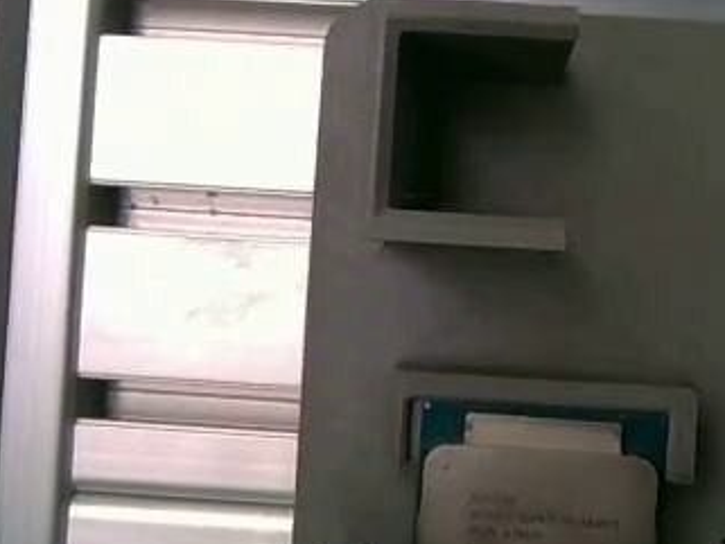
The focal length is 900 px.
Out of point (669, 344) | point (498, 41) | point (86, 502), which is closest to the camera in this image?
point (498, 41)

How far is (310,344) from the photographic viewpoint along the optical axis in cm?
18.1

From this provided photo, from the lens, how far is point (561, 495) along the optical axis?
16.0 centimetres

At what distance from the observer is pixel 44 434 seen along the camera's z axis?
0.20 meters

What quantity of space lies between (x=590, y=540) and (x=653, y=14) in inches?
4.11

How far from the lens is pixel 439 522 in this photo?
16.3cm

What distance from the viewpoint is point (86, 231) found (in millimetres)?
196

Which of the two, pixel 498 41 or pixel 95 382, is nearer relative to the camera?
pixel 498 41

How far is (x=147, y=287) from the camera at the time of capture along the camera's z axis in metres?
0.19

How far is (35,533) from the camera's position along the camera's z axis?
0.20 m

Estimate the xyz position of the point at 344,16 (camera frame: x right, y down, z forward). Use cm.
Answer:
(-0.3, -5.1, 18.1)

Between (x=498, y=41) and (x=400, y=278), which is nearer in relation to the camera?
(x=498, y=41)

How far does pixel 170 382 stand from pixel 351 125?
6.5 centimetres

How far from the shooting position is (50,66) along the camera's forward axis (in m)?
0.19

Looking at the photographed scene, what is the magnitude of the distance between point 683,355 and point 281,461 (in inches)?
3.32

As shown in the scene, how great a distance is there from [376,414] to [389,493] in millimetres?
16

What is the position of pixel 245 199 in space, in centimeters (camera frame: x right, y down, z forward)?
(-2.4, -1.5, 19.1)

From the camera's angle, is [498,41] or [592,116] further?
[592,116]

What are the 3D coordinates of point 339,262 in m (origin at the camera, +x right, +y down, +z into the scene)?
(-0.004, -0.002, 0.180)

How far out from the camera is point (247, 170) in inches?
7.46

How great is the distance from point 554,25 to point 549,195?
1.71 inches

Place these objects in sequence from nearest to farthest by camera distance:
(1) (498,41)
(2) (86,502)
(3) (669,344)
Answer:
(1) (498,41) → (3) (669,344) → (2) (86,502)

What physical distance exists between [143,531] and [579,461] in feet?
0.30
